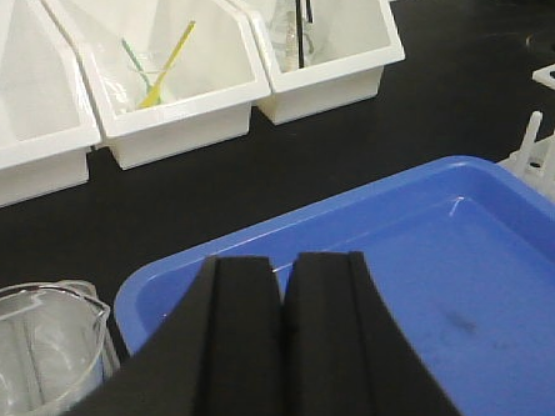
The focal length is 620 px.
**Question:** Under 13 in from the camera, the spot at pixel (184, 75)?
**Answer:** no

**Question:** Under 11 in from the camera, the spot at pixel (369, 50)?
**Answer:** no

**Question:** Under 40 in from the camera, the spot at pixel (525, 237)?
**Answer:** yes

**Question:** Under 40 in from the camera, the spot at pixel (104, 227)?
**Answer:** yes

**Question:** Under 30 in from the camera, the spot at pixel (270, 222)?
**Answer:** yes

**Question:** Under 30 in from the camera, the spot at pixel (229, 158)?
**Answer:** yes

